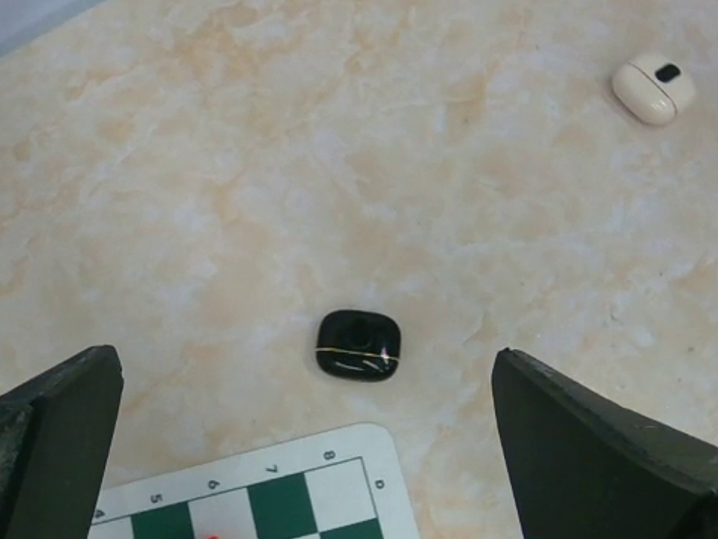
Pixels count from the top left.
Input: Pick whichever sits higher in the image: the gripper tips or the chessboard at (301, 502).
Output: The gripper tips.
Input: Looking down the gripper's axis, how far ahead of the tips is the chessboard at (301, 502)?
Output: 74 mm.
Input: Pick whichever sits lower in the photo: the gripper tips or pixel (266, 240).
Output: The gripper tips.
